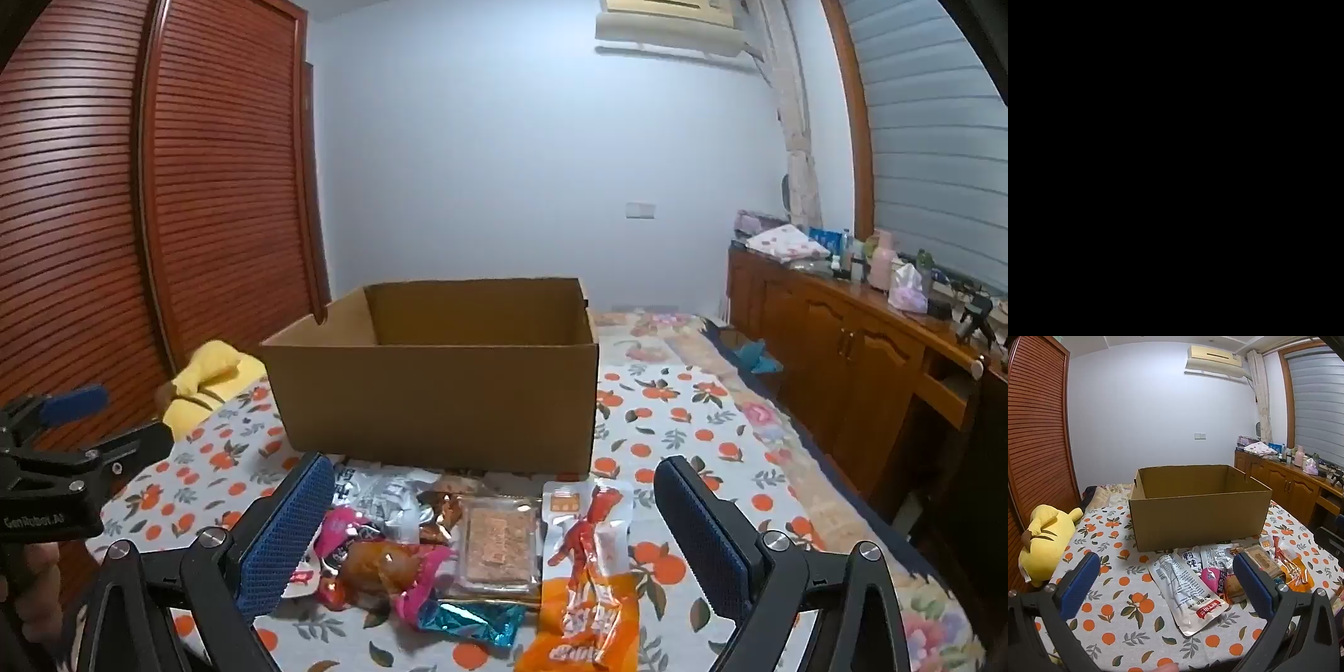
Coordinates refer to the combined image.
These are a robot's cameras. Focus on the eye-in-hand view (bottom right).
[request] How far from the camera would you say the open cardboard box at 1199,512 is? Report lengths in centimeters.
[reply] Roughly 29.5 cm.
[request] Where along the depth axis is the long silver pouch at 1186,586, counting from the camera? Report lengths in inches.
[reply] The long silver pouch at 1186,586 sits about 8.8 in away.
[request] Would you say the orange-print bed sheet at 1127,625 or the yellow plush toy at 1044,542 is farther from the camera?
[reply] That would be the yellow plush toy.
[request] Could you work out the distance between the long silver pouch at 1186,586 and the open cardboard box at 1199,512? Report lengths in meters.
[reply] Somewhere around 0.137 m.
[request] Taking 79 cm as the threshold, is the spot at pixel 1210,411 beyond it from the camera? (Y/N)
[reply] Y
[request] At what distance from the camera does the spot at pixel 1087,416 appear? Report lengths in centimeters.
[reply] Looks like 166.1 cm.
